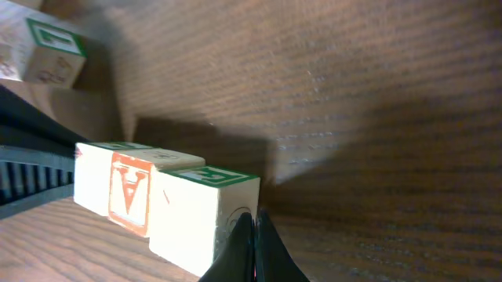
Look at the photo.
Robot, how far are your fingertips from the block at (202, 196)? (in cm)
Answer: 2.6
